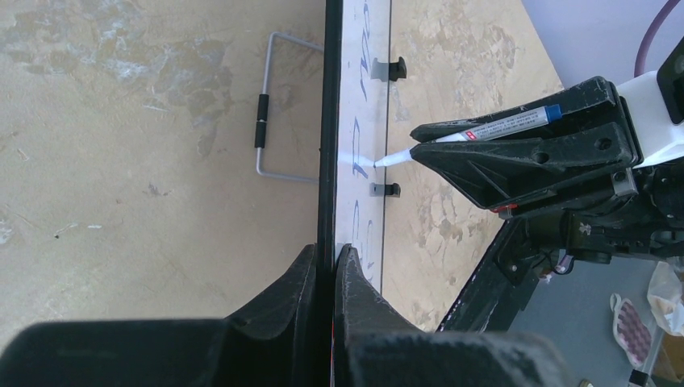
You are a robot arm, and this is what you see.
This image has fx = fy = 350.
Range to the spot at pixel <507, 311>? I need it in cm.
approximately 53.2 cm
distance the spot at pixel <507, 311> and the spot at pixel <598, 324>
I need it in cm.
approximately 27.5 cm
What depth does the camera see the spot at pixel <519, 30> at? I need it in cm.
approximately 58.3 cm
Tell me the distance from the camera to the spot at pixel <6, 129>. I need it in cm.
approximately 26.0 cm
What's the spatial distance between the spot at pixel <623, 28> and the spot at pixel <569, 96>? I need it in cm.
approximately 48.1 cm
